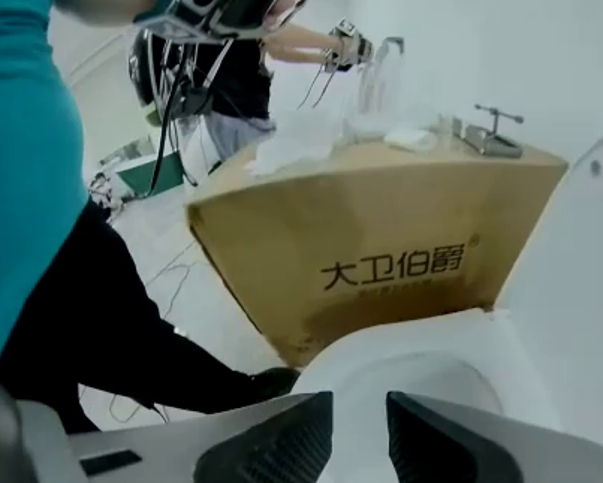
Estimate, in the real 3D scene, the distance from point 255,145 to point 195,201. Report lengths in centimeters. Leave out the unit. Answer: 42.1
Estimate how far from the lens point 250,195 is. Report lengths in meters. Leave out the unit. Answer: 0.405
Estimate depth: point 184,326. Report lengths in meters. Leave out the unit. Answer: 1.106
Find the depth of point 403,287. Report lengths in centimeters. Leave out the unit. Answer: 51.5
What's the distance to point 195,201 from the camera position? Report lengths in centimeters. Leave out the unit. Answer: 41.6
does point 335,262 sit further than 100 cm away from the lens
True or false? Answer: false
